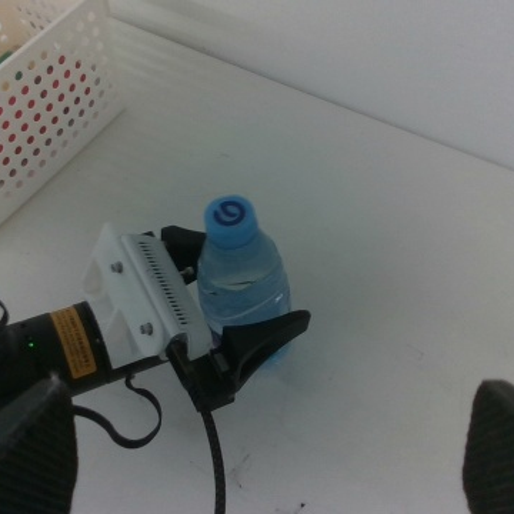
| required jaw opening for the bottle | 53 millimetres |
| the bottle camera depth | 400 millimetres |
